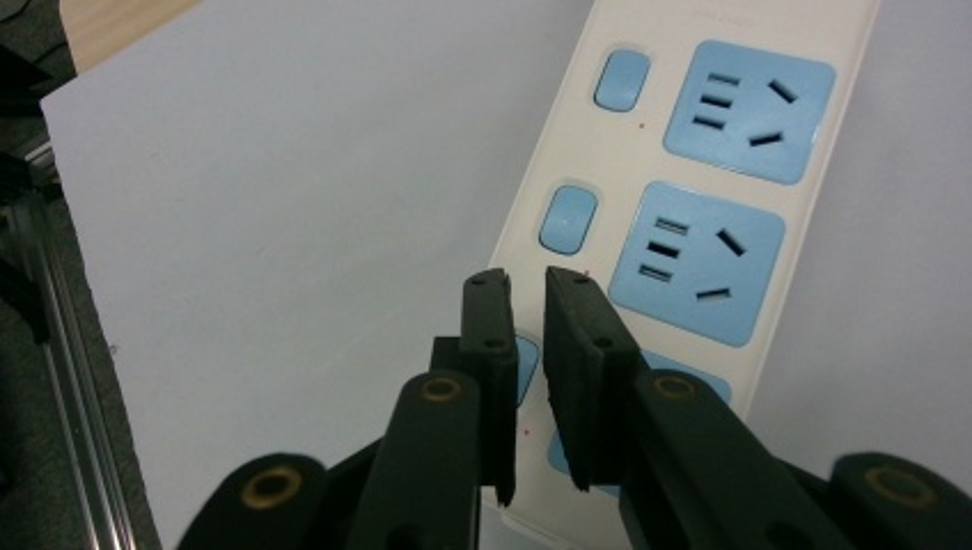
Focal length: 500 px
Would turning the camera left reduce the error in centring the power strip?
No.

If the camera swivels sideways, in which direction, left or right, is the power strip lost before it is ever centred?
Left.

